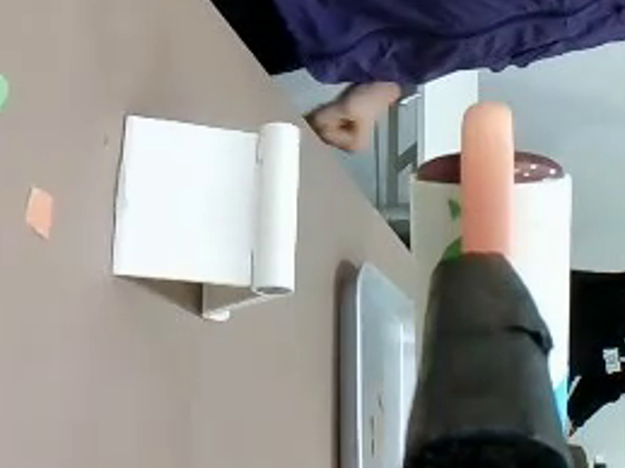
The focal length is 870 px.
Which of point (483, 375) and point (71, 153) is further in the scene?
point (71, 153)

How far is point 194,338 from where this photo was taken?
607 millimetres

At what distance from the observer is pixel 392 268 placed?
1.161 meters

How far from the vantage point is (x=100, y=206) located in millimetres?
510

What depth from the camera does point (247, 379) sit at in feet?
2.258

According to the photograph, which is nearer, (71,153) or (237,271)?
(71,153)

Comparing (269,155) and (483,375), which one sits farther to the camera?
(269,155)

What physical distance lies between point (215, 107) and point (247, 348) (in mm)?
192

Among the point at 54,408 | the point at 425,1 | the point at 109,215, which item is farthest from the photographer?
the point at 425,1

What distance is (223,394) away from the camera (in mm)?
644

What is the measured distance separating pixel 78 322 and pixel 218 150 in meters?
0.145

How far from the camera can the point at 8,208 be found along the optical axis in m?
0.426

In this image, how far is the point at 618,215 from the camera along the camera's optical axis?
424.9 centimetres

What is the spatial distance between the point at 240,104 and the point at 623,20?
1.388ft

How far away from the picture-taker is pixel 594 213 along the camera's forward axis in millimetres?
4293

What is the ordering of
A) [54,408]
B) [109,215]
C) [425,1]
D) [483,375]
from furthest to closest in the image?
[425,1] > [109,215] > [54,408] > [483,375]

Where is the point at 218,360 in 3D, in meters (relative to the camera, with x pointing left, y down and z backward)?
(0.071, 0.092, -0.639)

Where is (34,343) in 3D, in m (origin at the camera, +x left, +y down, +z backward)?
(0.145, 0.052, -0.438)

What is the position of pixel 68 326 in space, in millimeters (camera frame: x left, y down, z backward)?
(135, 47, -467)

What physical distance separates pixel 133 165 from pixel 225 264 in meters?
0.084

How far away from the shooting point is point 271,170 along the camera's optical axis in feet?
1.793

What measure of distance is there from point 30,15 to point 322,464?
538 millimetres

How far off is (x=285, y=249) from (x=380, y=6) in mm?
389
